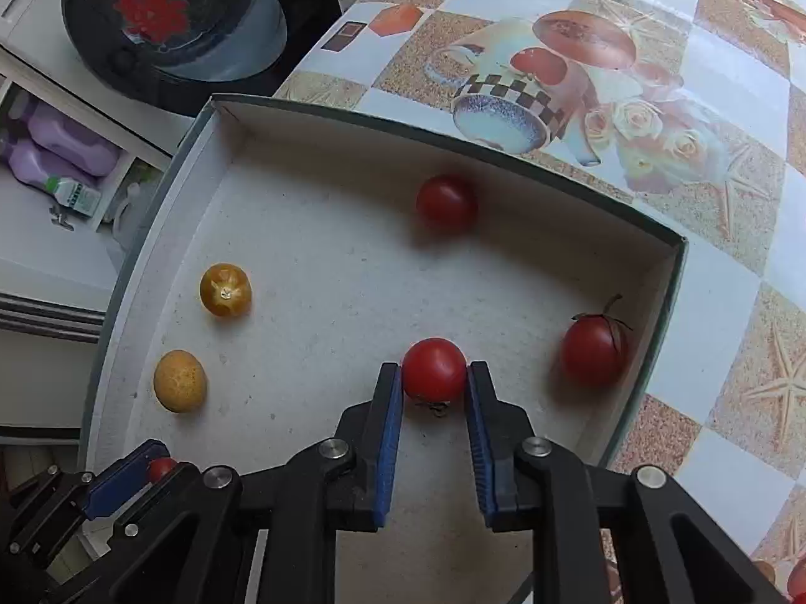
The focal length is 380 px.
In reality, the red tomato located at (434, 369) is 20 mm wide.
